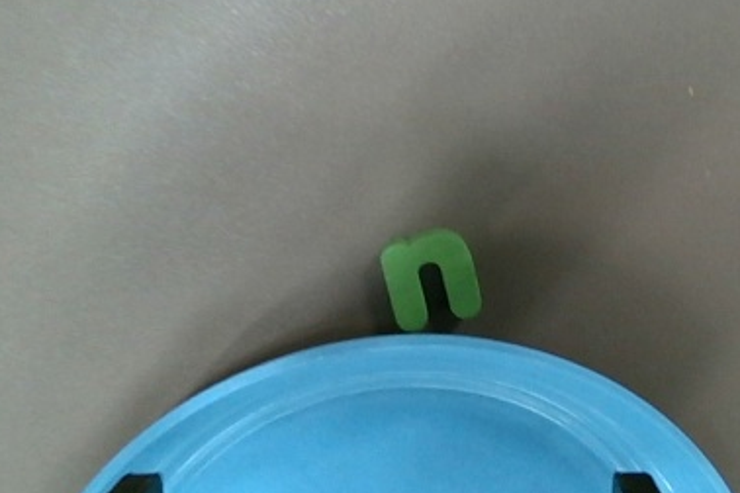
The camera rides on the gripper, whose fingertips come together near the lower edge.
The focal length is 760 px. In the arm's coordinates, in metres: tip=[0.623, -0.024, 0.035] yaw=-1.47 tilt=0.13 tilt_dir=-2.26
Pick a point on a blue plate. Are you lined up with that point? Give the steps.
Blue plate: at (357, 486)
Spot straight below the gripper: (386, 410)
Offset right in the picture ≈ -0.008 m
Offset up in the picture ≈ -0.022 m
Picture right, in the arm's axes = (cos(yaw), sin(yaw)) = (cos(-1.47), sin(-1.47)) = (0.101, -0.995)
Picture up, in the arm's axes = (-sin(yaw), cos(yaw)) = (0.995, 0.101)
Move = offset right * picture right + offset up * picture up = -0.008 * (0.101, -0.995) + (-0.022) * (0.995, 0.101) = (-0.023, 0.006) m
Target = tip + move = (0.623, -0.024) + (-0.023, 0.006) = (0.600, -0.018) m
Distance to move = sqrt((-0.023)^2 + 0.006^2) = 0.024 m
Lined up (within 0.02 m)? 0.024 >= 0.02, so no
